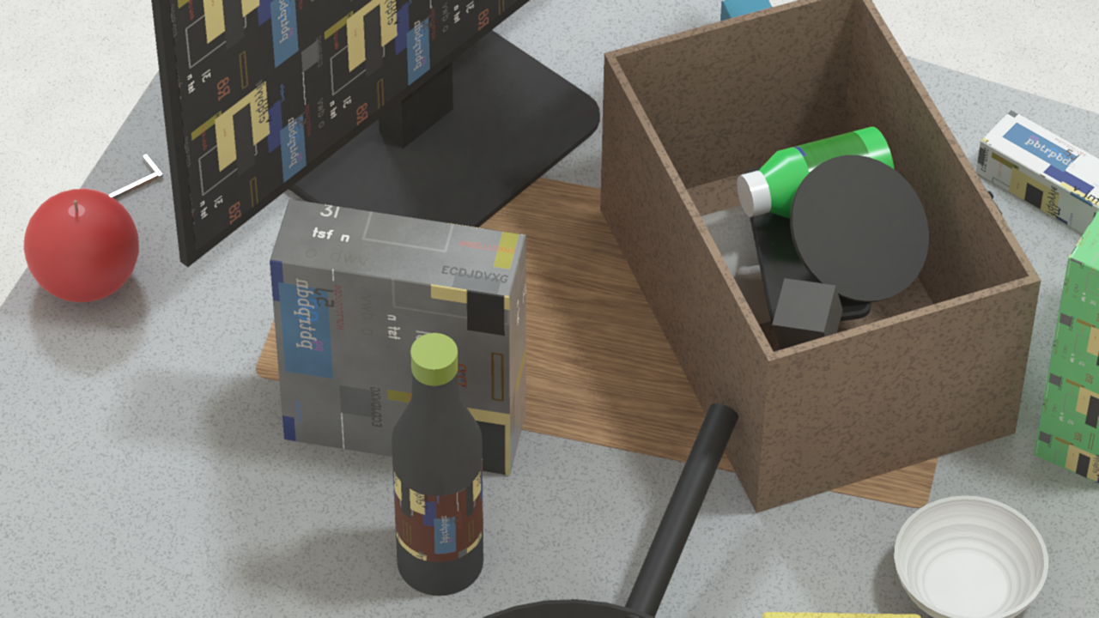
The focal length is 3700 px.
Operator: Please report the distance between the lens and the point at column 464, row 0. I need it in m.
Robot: 2.72 m
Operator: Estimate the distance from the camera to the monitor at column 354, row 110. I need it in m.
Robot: 2.68 m
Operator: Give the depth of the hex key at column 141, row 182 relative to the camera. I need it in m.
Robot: 2.77 m
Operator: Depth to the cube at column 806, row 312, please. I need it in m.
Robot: 2.51 m
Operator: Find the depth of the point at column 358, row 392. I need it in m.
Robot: 2.57 m
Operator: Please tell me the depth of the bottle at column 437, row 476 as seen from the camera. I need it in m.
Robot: 2.44 m
